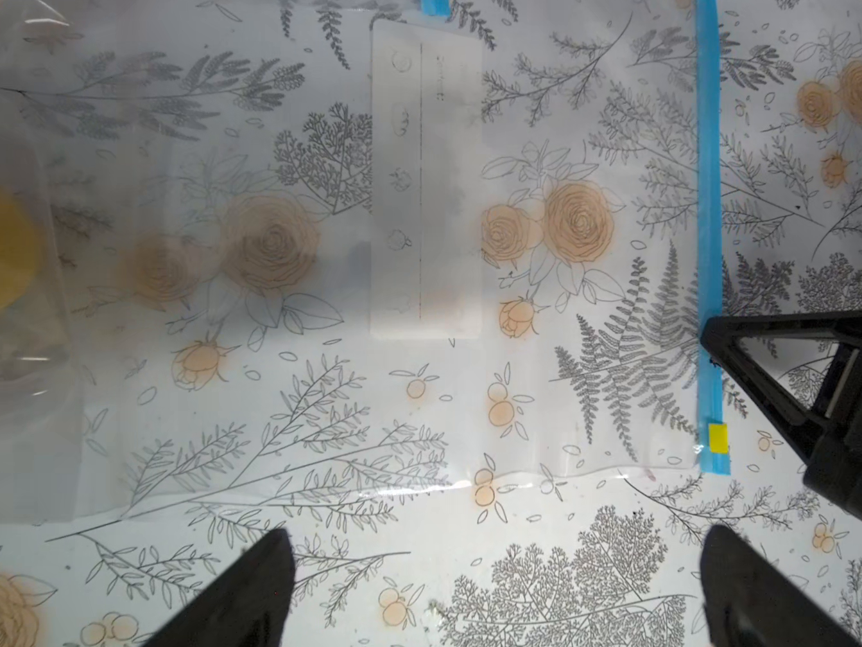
the blue zipper strip at 714,462 left or right of hand	right
the blue zipper strip at 714,462 ahead of fingertips along the gripper's axis	0.110 meters
